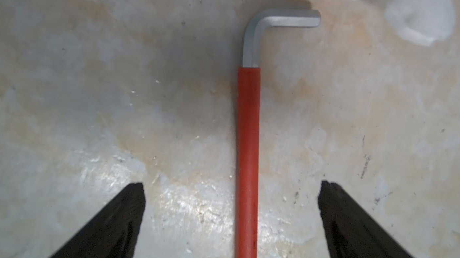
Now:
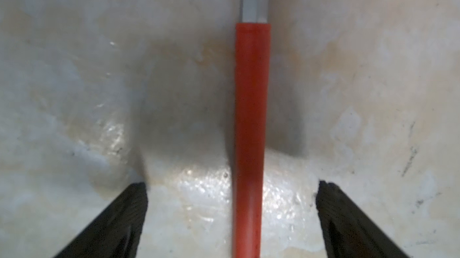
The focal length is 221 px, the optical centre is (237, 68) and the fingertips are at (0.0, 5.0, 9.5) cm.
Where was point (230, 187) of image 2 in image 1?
[233, 186]
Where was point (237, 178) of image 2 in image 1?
[240, 179]
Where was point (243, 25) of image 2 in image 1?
[243, 69]
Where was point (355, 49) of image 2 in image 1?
[318, 83]
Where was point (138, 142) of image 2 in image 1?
[168, 152]
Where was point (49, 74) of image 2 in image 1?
[111, 102]
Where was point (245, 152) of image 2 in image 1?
[245, 158]
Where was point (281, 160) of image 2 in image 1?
[270, 165]
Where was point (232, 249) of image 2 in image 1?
[236, 238]
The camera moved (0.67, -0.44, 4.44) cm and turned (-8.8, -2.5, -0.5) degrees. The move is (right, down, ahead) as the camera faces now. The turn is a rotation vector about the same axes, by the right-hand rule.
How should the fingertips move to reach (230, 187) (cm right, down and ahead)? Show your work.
In image 1: (233, 186)
Lens distortion: small
With the camera's turn undone = (233, 186) rotated by (8.8, 2.5, 0.5) degrees = (242, 145)
Shift in y = 145 − 187 = -42 px
Pixels from centre = 145 − 68 = 77 px
Depth = (focal length × move down − pixels from centre × move ahead) / shift = (221 × (-0.44) − 77 × 4.44) / (-42) = (-97.24 − 341.88) / (-42) = -439.12 / (-42) = 10.5 cm
Right of the camera ≈ -0.3 cm
Down from the camera ≈ 5.3 cm
From the fingertips = (right, down, depth) − fingertips = (-0.3, 5.3, 10.5) − (0.0, 5.0, 9.5) = (-0.3, 0.3, 1.0) cm
If I closed now, would that point be between the fingertips? maybe
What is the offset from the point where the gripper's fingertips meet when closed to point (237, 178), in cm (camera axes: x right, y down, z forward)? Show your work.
In image 1: (240, 179)
Lens distortion: small, but non-square pixels can throw off triangulation
Estimated depth ≈ 9.1 cm
Right of the camera ≈ 0.0 cm
Down from the camera ≈ 4.2 cm
From the fingertips = (right, down, depth) − fingertips = (0.0, 4.2, 9.1) − (0.0, 5.0, 9.5) = (0.0, -0.8, -0.4) cm
If I closed now, would that point be between the fingertips? yes
